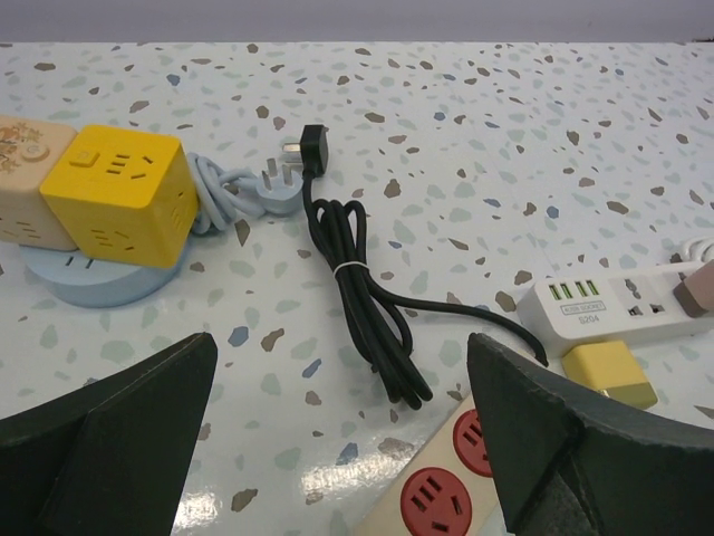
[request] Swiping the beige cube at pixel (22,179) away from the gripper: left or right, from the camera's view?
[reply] left
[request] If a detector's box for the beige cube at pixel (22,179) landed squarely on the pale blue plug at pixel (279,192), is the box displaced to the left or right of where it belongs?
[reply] right
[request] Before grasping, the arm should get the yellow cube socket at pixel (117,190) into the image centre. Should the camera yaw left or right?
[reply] left
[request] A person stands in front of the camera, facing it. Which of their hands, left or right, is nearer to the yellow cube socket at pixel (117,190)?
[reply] right
